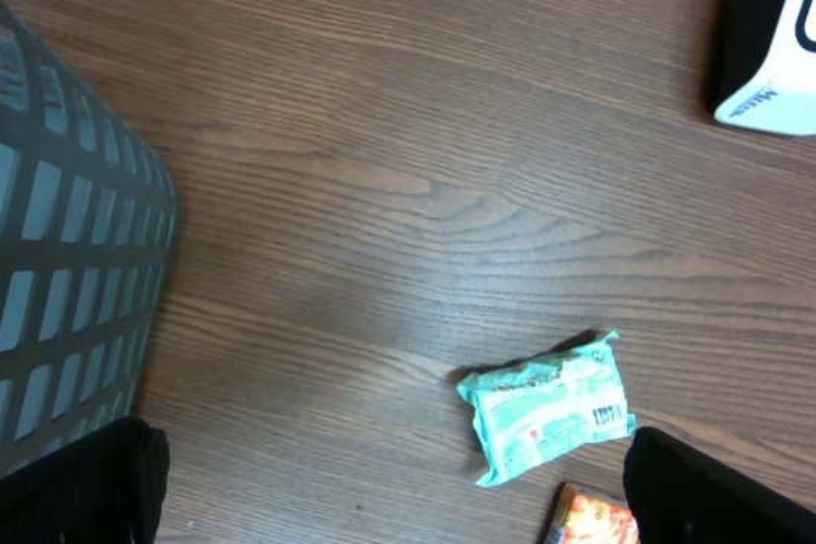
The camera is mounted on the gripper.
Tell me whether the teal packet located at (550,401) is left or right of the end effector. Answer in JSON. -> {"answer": "right"}
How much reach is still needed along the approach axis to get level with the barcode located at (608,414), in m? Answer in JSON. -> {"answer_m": 0.194}
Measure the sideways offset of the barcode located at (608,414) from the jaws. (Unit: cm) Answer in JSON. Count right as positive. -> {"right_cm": 15.1}
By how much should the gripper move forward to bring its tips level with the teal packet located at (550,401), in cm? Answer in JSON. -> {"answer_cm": 19.1}
